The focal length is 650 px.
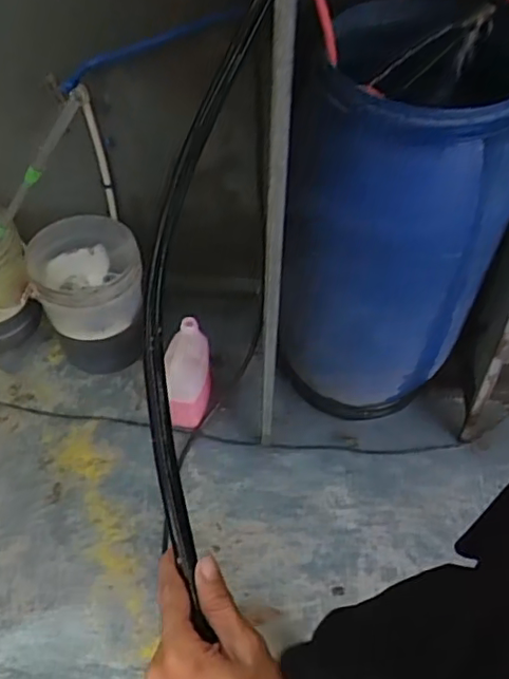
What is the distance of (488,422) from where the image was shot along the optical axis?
1.906m

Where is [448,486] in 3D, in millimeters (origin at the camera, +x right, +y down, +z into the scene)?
(541, 410, 1798)

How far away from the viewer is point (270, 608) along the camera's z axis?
1551 mm

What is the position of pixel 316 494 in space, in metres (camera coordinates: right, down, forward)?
(0.168, 0.423, 1.752)

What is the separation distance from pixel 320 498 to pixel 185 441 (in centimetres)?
40.8

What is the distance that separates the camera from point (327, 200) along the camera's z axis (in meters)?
1.243

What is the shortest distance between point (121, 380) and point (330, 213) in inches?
39.14

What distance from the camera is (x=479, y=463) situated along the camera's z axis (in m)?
1.855

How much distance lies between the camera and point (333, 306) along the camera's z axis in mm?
1514

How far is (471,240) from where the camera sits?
4.595ft

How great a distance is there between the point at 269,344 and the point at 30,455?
0.746m

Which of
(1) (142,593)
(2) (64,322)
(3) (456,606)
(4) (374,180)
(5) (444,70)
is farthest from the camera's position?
(2) (64,322)

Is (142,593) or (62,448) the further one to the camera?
(62,448)

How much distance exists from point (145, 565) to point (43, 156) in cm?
105.0

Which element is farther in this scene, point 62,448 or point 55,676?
point 62,448

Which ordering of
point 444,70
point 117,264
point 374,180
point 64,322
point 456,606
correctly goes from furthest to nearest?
point 117,264 → point 64,322 → point 444,70 → point 374,180 → point 456,606

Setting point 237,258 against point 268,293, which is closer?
point 268,293

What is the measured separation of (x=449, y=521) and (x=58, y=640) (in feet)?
3.428

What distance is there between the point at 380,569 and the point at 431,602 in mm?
864

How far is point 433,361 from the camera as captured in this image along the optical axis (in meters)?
1.746

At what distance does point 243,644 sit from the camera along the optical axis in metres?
0.390

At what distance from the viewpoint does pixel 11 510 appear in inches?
67.26

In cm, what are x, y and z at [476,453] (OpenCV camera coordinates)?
(64.4, 33.1, 187.3)
